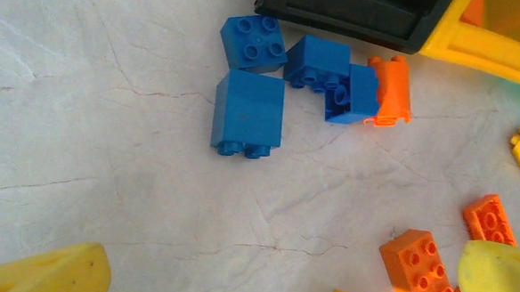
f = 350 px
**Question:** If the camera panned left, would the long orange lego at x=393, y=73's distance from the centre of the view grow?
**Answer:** Yes

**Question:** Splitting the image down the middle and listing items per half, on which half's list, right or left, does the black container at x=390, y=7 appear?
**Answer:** Right

